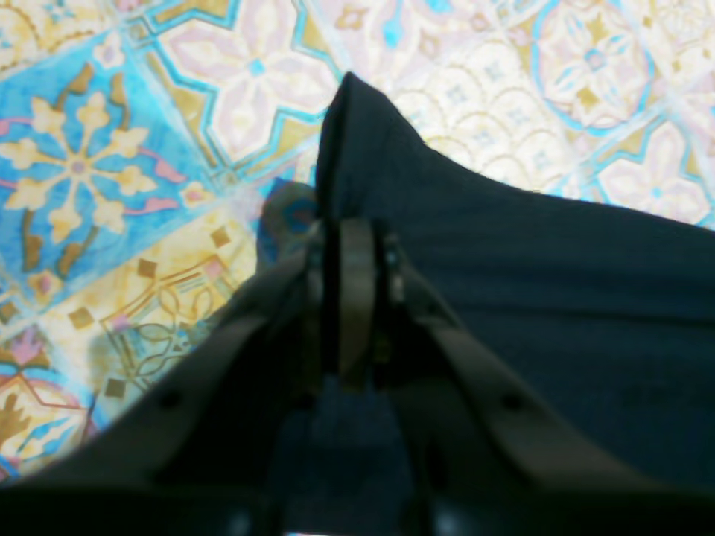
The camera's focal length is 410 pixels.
<question>Need depth of the spot at pixel <217, 160> from the camera. Answer in cm. Number only.</question>
<answer>18.5</answer>
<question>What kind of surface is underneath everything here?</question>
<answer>It is a surface with a colourful, tile-like pattern of flowers and geometric shapes.</answer>
<question>How far is the dark cloth located at <535, 284> located from the spot at pixel <44, 336> in cm? Number only.</question>
<answer>22.3</answer>
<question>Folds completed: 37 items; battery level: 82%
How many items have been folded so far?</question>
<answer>37 items have been folded so far.</answer>
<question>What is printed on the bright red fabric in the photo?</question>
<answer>The fabric is not bright red; it is dark, nearly black, and looks plain.</answer>
<question>between the spot at pixel <675, 308> and the spot at pixel <267, 320> which is further from camera</question>
<answer>spot at pixel <675, 308></answer>
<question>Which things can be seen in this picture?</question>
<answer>Dark fabric, gripper fingers, patterned surface</answer>
